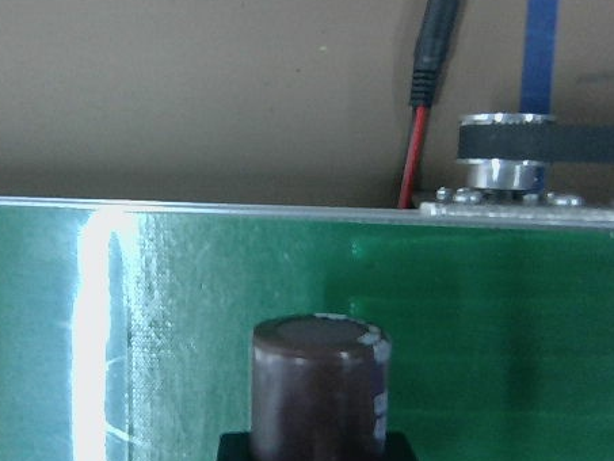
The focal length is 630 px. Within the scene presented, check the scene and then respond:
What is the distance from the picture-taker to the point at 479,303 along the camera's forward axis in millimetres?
166

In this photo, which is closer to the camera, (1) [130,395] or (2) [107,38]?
(1) [130,395]

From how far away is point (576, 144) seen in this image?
179 millimetres

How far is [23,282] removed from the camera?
0.180 m

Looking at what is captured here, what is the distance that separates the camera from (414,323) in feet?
0.553

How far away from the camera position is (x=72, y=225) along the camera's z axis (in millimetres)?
176

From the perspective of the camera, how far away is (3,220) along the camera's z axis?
0.178 metres

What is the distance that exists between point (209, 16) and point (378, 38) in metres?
0.062

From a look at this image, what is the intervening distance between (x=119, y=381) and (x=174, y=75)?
115mm

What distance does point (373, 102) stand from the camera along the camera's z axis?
0.739 feet

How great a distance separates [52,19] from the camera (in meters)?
0.235

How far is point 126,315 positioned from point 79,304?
0.58 inches

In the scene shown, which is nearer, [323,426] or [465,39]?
[323,426]

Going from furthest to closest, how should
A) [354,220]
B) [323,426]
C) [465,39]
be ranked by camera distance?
[465,39] > [354,220] > [323,426]

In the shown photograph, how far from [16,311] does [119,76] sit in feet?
0.326

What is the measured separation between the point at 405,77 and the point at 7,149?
0.156 m

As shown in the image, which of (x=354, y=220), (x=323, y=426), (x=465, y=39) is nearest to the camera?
(x=323, y=426)

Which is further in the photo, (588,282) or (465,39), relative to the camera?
(465,39)

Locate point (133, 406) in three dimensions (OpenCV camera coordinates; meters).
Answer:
(-0.051, 0.051, 0.180)

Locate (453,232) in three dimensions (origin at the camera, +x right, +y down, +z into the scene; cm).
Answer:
(3.8, 0.1, 16.4)

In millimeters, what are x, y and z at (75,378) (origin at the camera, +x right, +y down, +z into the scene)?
(-68, 44, 181)

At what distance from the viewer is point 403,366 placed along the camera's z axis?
0.170 meters

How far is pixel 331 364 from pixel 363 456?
2.1 cm
